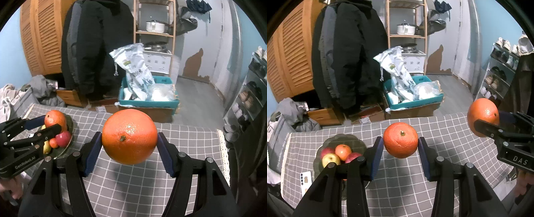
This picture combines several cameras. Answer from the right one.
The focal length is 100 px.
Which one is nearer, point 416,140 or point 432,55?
point 416,140

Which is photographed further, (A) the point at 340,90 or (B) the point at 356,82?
(B) the point at 356,82

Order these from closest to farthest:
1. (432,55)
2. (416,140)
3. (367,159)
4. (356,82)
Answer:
(367,159), (416,140), (356,82), (432,55)

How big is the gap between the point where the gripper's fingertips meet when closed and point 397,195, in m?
0.22

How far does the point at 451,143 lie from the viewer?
14.43 inches

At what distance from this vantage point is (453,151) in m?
0.34

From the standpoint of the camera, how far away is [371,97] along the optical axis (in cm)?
95.4

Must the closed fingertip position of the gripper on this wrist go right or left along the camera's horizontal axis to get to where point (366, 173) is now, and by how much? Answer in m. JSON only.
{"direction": "left", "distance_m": 0.023}

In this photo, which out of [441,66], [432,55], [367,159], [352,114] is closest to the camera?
[367,159]

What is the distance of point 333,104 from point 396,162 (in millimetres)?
715

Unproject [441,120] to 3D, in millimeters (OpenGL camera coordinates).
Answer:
(187, -36, -428)

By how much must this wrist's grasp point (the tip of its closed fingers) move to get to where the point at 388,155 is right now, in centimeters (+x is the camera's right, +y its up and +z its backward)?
(-3.7, -10.5, -18.5)

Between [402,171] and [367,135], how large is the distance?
193mm

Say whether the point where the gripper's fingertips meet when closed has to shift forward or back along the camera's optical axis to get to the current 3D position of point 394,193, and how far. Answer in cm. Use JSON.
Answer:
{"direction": "forward", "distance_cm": 9.1}

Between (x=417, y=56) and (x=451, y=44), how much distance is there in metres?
1.25

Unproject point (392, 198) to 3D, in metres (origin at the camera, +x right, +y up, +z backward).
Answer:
(-0.020, -0.238, -0.209)

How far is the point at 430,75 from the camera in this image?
5.523 ft

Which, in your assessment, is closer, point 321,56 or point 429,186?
point 429,186

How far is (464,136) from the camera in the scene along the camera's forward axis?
1.272 feet

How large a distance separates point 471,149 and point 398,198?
1.122 feet

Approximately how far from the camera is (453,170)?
62 millimetres

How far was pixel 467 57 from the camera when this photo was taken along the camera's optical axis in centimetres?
127.4

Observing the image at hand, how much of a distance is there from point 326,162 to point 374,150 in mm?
250

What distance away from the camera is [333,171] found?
0.05m

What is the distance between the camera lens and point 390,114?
1.944 feet

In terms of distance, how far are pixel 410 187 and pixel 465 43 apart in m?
2.00

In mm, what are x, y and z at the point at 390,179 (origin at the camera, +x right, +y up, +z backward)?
(-27, -198, -254)
